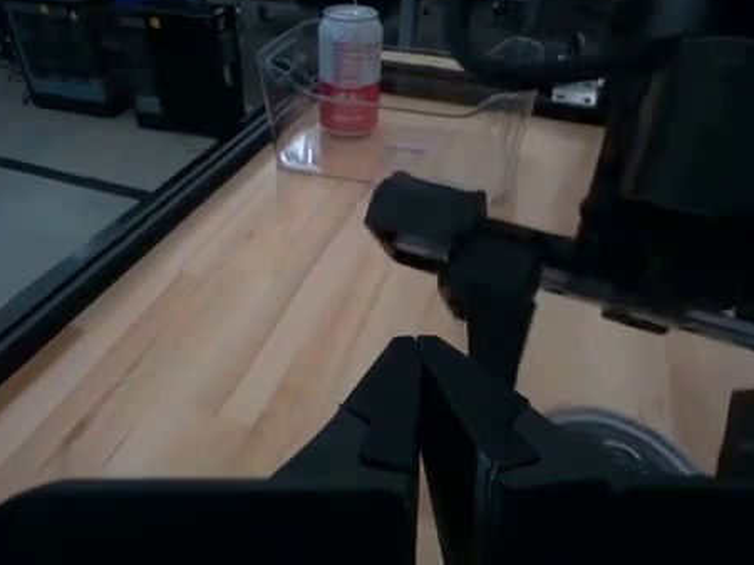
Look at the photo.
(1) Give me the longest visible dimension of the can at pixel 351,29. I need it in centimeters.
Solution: 12.6 centimeters
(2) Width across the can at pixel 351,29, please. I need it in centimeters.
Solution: 6.0 centimeters
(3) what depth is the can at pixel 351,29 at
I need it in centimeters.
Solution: 52.3 centimeters
